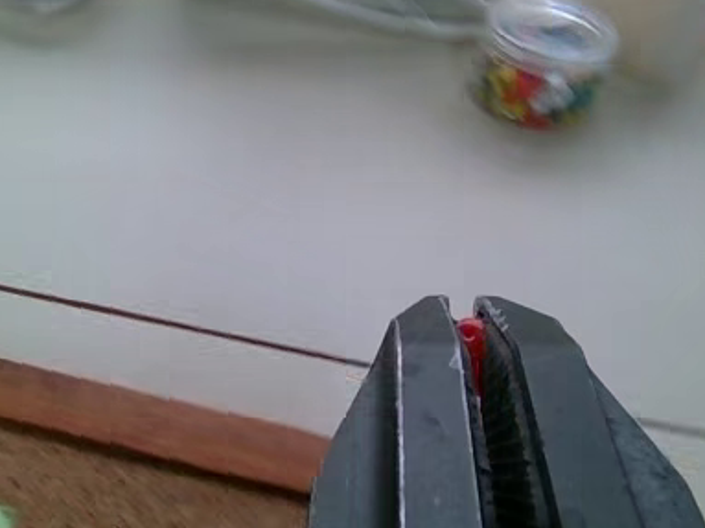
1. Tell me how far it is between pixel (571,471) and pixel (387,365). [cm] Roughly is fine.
2 cm
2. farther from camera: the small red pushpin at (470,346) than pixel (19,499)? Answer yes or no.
no
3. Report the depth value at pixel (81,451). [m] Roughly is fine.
0.19 m
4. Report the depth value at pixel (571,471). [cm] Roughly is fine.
6 cm
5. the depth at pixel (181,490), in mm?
191 mm
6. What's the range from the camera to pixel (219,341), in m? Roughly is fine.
0.23 m
